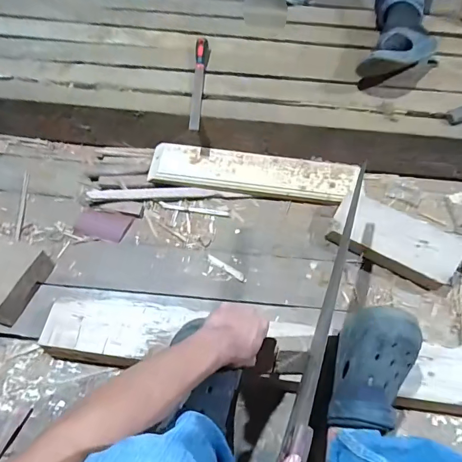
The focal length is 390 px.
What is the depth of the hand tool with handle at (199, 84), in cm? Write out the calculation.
Edge pixels: (204, 37), (195, 131)
Physical size ≈ 21.6 cm
Size in pixels = √((204 - 195)² + (131 - 37)²) = 94 px
Distance from the camera = focal length × physical size / size in pixels = 390 × 21.6 / 94 = 89.6 cm
